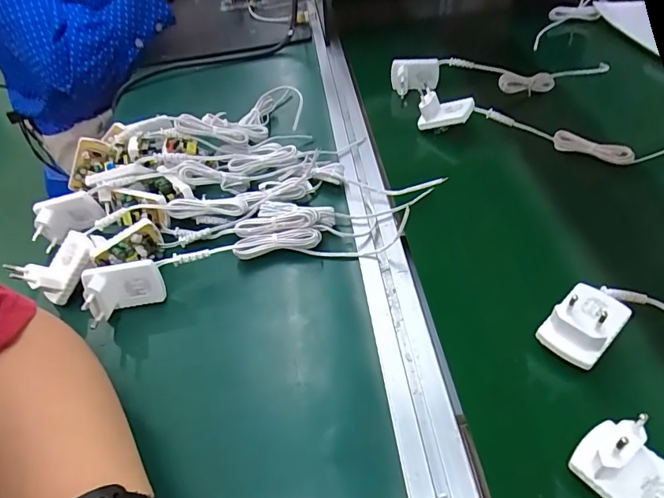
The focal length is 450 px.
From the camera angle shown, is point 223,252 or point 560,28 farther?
point 560,28

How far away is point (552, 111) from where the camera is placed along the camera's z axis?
1.860 feet

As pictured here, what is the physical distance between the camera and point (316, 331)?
345mm

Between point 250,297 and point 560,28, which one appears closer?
point 250,297

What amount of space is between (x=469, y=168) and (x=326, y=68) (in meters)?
0.280

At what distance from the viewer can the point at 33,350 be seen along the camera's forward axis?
265 millimetres

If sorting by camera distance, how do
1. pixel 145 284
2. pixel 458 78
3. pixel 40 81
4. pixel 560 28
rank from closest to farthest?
pixel 145 284, pixel 458 78, pixel 560 28, pixel 40 81

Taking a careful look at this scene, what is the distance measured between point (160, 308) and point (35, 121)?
0.877 meters

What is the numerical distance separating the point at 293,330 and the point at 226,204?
0.475 ft

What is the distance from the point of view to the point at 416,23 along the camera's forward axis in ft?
3.526

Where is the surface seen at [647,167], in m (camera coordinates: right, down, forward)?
(0.317, -0.082, 0.450)

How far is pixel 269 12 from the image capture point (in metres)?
0.874

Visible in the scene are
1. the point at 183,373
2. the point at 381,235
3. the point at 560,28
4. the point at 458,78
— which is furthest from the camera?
the point at 560,28

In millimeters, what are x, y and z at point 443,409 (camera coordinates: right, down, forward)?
(73, 105, 292)

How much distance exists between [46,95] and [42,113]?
0.440 ft

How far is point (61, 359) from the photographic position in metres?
0.274

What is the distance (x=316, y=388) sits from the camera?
31.0 centimetres

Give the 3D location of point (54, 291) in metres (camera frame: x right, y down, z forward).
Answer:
(-0.234, 0.036, 0.377)

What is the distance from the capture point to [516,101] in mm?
562

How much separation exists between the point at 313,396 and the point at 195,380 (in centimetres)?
8.9

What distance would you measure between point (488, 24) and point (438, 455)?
1062mm

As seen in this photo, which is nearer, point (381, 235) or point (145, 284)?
point (145, 284)

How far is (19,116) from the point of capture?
0.971 meters
